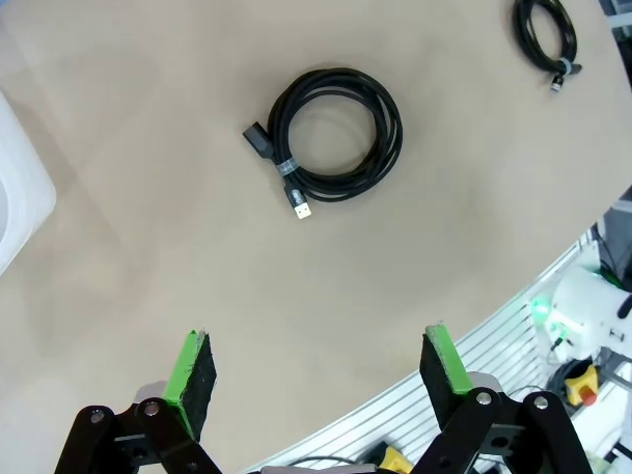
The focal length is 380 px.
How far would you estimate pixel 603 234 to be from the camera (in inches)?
66.15

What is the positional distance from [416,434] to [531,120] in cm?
58.3

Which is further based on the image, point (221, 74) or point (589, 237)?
point (589, 237)

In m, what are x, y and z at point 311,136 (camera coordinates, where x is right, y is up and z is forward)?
(-0.004, 0.094, 0.344)

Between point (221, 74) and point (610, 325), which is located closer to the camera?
point (221, 74)

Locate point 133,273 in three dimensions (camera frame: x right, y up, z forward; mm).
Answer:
(-171, -34, 323)

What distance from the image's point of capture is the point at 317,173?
0.34 m

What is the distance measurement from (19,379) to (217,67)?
39.4 cm

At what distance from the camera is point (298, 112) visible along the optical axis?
33.6cm

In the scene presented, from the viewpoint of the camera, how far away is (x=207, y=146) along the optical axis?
1.055ft

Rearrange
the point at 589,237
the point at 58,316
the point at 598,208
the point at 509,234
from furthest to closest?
1. the point at 589,237
2. the point at 598,208
3. the point at 509,234
4. the point at 58,316

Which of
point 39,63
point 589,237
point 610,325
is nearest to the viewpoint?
point 39,63

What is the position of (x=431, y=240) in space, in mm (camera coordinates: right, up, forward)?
(125, -3, 396)

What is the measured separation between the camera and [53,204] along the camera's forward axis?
284 millimetres

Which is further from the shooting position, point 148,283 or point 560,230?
point 560,230

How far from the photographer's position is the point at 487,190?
404 millimetres

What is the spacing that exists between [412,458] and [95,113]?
0.78m

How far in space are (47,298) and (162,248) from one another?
5.39 inches

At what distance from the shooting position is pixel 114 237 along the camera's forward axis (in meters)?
0.31

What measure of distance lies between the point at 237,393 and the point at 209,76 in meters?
0.32

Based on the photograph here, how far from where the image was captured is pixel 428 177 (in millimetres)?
381

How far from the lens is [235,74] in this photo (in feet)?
1.04

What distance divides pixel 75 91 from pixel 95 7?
0.09 meters
